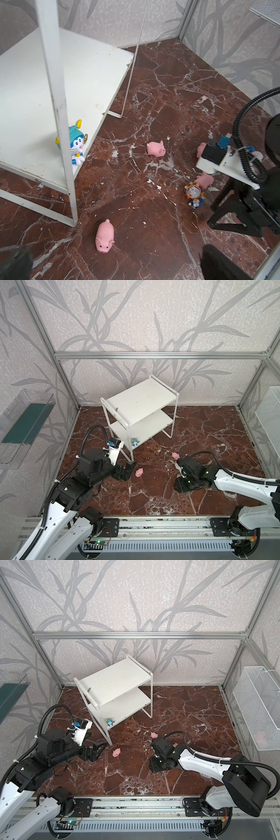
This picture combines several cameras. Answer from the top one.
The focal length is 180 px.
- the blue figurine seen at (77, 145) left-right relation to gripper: Left
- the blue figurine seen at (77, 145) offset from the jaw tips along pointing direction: 10 cm
